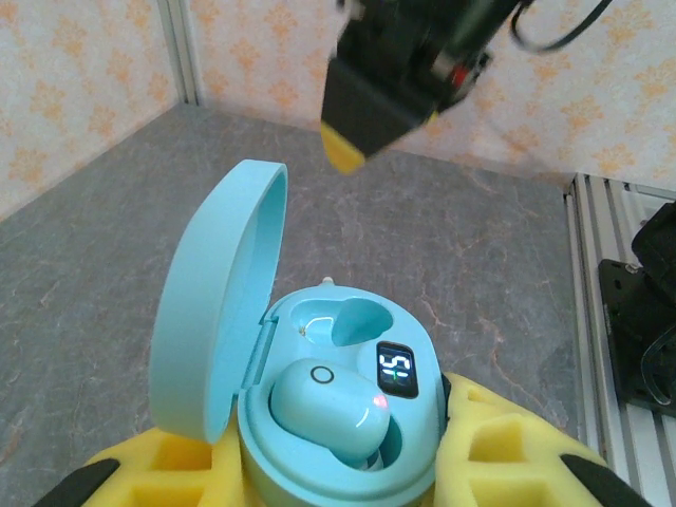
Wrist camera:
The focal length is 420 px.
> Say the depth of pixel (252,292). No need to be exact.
10 cm.
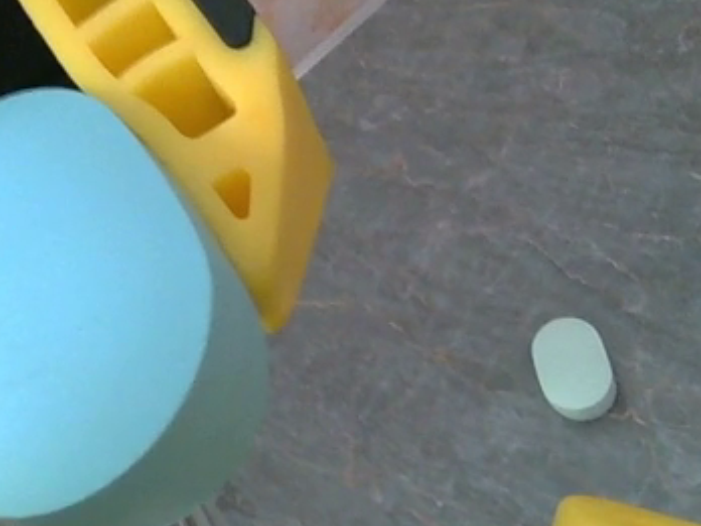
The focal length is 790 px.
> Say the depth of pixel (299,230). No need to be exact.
11 cm.
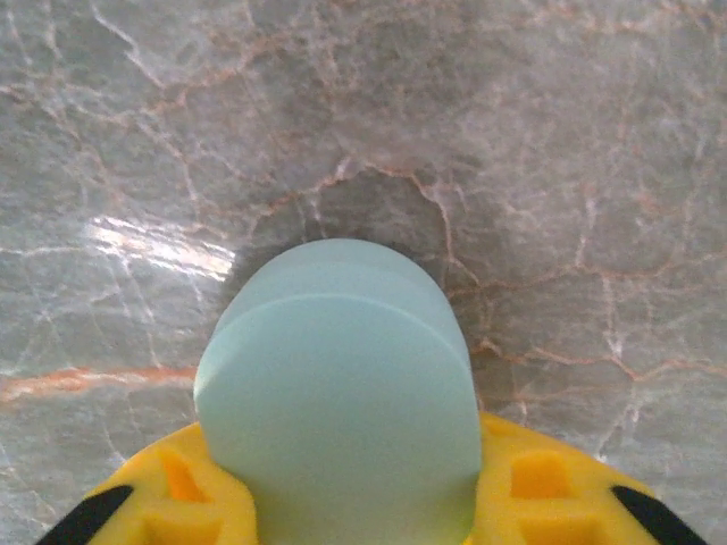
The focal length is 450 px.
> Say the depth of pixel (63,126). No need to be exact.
7 cm.
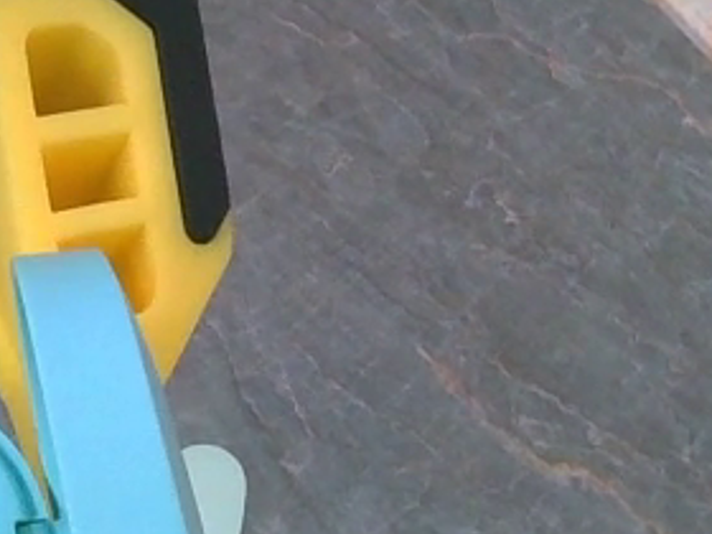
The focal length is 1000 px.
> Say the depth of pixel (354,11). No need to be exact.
72 cm.
